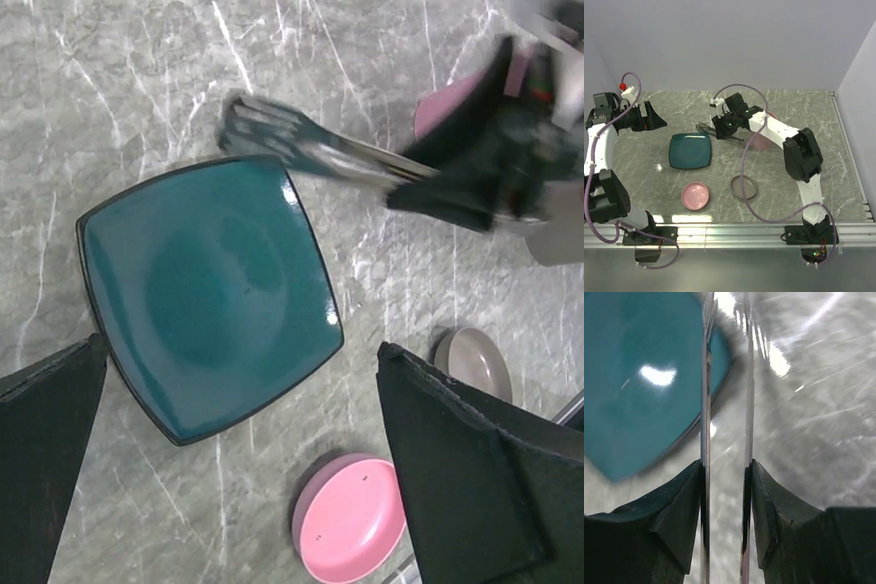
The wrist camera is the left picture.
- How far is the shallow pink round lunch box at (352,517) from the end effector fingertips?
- It measures 339 mm.
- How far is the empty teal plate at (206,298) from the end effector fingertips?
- It measures 205 mm.
